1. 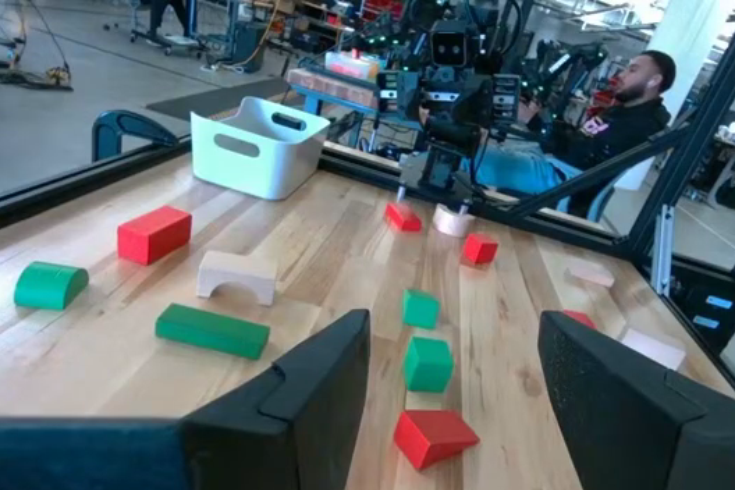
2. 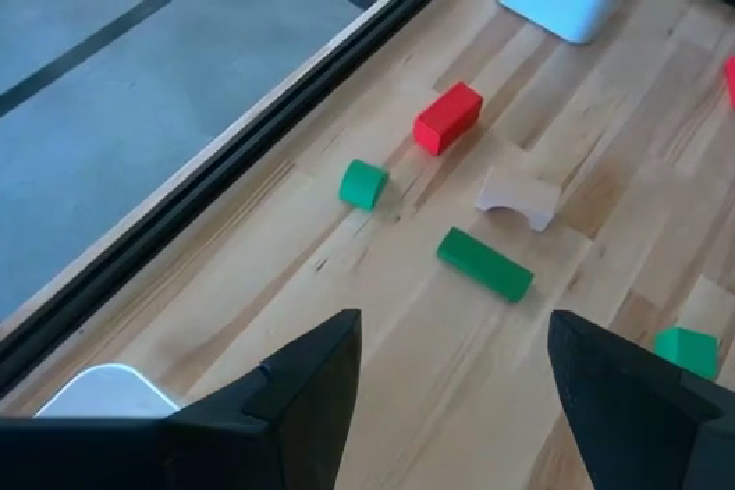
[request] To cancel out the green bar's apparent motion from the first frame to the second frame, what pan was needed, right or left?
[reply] Right.
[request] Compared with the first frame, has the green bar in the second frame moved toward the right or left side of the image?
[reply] Right.
